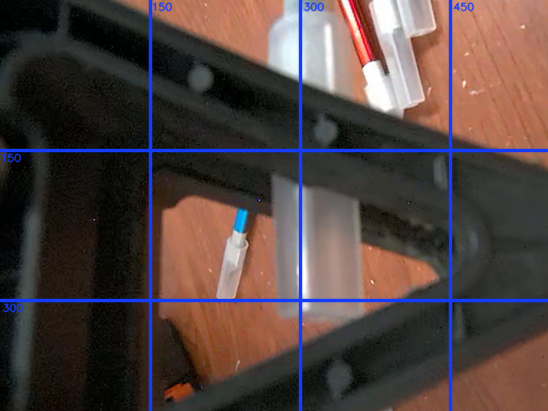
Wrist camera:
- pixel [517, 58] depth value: 7.1 in
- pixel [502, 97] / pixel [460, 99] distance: 0.6 in
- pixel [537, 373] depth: 7.8 in
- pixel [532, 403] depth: 7.9 in
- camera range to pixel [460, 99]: 7.8 in
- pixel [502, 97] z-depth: 7.3 in
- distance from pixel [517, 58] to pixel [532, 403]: 4.8 in
